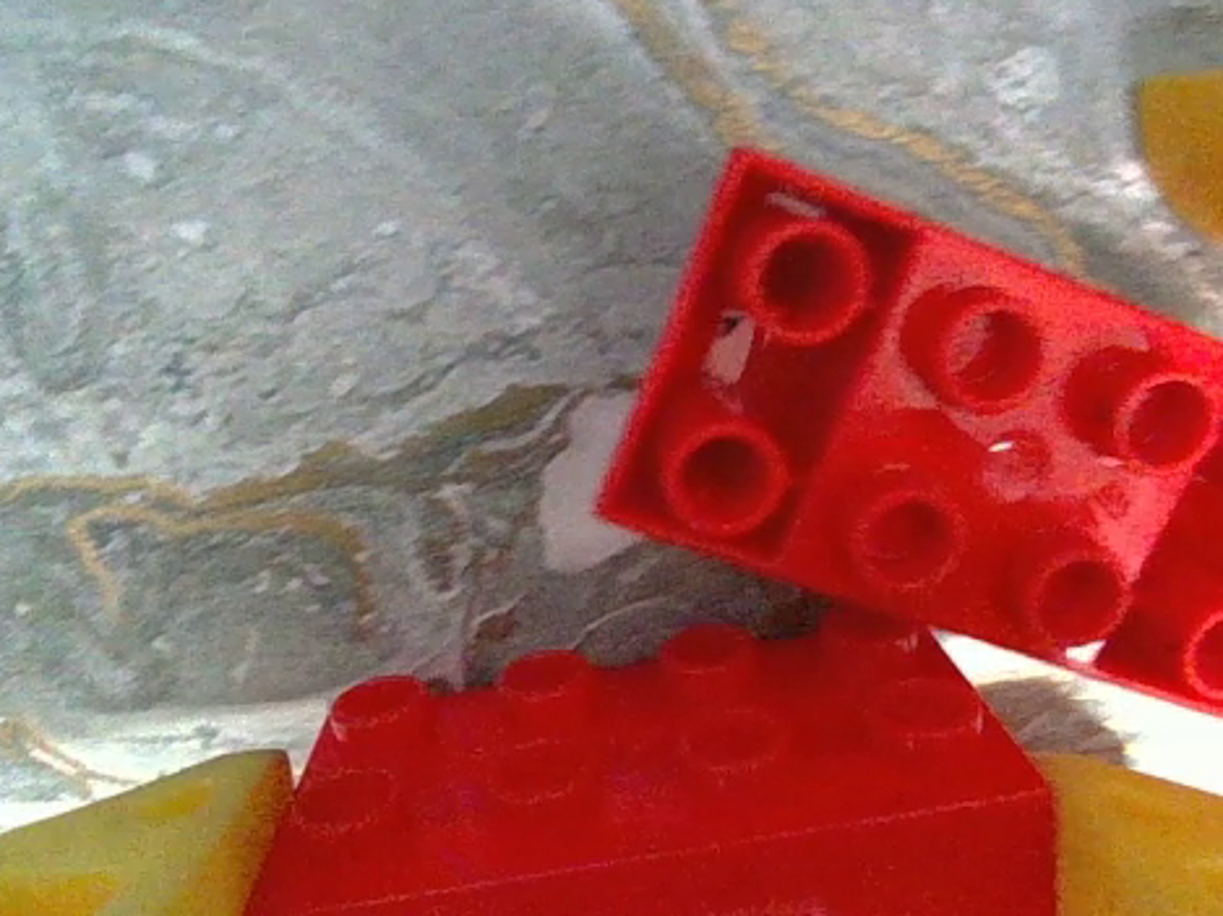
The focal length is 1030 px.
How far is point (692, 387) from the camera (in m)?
0.082
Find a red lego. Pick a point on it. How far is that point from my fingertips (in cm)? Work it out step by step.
Where the fingertips would meet: pixel (655, 817), depth ≈ 9.3 cm
Red lego: pixel (898, 418), depth ≈ 8.3 cm
Ahead = object depth - fingertip depth = 8.3 - 9.3 = -1.0 cm
Right of the fingertips ≈ 1.9 cm
Down from the fingertips ≈ -3.6 cm
Total distance = √(ahead² + right² + down²) = √((-1.0)² + 1.9² + (-3.6)²) = 4.2 cm
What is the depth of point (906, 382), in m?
0.082
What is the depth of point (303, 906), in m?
0.075
